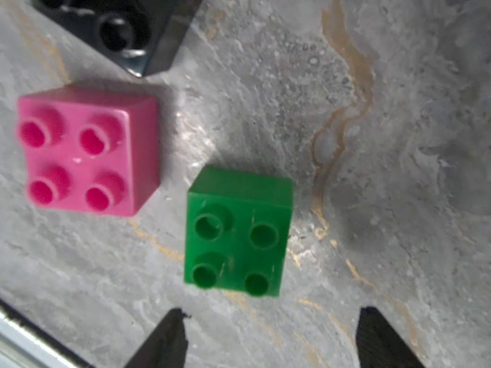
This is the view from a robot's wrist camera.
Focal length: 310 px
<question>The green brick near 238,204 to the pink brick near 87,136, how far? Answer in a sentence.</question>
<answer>Measured in 3D, the distance from the green brick near 238,204 to the pink brick near 87,136 is 4.5 centimeters.</answer>
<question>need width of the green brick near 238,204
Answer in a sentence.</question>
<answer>To grasp the green brick near 238,204, the gripper must open about 3.0 centimeters.</answer>
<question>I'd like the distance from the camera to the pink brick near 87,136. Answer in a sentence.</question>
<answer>The pink brick near 87,136 has a depth from the camera of 8.7 centimeters.</answer>
